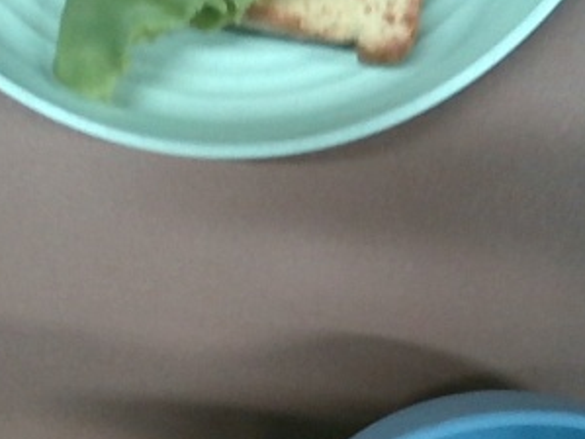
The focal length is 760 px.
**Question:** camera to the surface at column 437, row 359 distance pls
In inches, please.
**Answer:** about 8.8 in

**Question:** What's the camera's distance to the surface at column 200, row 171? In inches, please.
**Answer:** about 8.4 in

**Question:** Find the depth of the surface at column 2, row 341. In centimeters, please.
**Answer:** about 22.4 cm

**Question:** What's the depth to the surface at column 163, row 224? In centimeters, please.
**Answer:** about 21.7 cm

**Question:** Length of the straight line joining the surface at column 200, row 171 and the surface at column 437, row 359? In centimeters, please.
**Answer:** about 8.8 cm

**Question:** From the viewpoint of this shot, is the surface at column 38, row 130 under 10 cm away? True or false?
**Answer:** false

